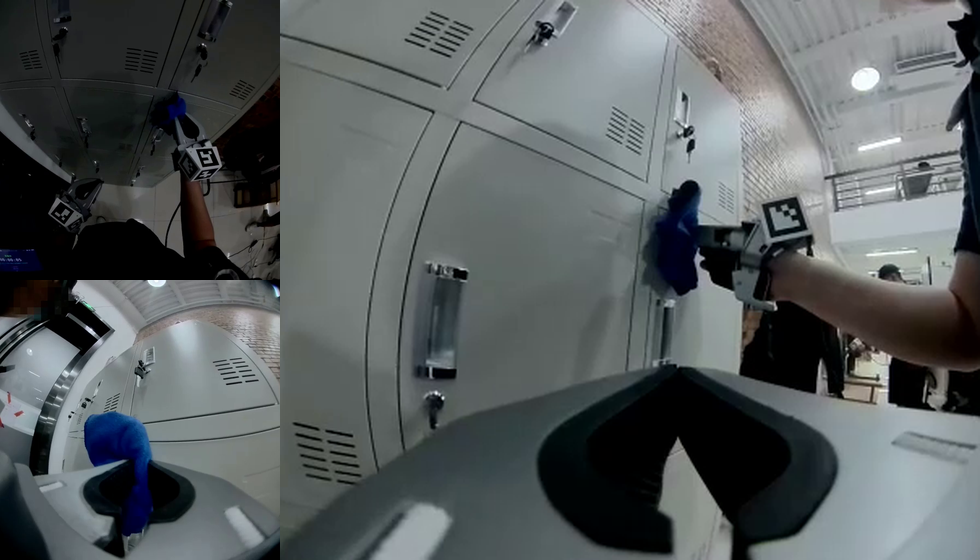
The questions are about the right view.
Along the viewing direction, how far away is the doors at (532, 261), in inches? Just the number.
10.5
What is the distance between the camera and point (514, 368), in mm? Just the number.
250
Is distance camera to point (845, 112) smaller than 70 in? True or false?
False.
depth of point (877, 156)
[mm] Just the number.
3296
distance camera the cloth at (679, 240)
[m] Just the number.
0.363
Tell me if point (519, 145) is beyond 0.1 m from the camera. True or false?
True.
